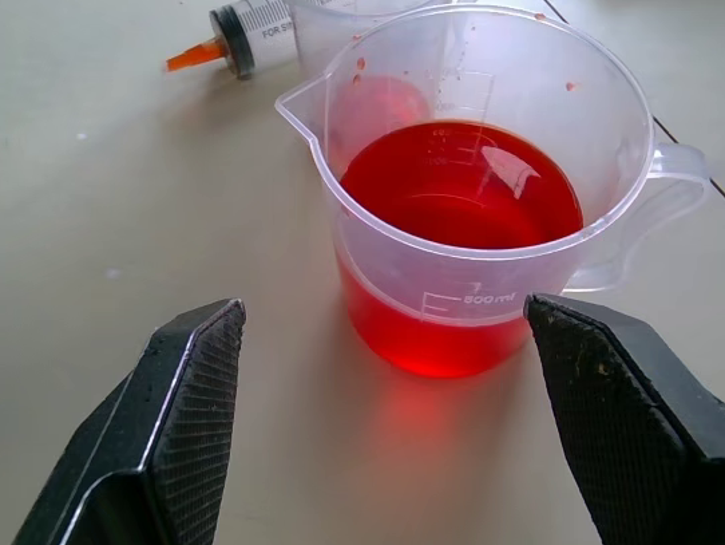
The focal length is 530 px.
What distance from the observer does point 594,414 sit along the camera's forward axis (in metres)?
0.076

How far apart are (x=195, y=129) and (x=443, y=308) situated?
0.193 metres

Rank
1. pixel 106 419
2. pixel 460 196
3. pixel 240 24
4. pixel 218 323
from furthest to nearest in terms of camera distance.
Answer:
pixel 240 24 > pixel 460 196 > pixel 218 323 > pixel 106 419

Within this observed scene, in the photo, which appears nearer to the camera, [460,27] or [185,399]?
[185,399]

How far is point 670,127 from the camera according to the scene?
0.275 meters

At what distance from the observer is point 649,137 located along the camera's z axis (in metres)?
0.137

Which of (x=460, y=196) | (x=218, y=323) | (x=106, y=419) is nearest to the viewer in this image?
(x=106, y=419)

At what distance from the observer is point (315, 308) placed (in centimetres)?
22.9

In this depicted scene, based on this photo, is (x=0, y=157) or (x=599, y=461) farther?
(x=0, y=157)

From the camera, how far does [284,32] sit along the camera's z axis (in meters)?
0.282

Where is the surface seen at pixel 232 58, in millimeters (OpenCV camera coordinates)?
(-69, -114, 282)

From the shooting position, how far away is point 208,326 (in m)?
0.082

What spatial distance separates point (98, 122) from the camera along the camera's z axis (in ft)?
0.942

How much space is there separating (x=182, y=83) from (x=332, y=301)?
0.538 feet

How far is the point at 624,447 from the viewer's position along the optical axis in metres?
0.069

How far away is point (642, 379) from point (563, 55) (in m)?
0.126

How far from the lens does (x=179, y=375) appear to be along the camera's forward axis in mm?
68

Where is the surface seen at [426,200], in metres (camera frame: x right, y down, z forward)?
(0.025, -0.028, 0.212)

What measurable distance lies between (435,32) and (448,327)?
3.74 inches

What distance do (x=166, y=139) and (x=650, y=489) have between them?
10.79 inches

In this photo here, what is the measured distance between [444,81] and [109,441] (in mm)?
168

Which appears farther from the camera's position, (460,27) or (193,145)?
(193,145)

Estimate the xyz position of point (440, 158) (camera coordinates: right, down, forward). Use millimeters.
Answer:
(30, -44, 209)
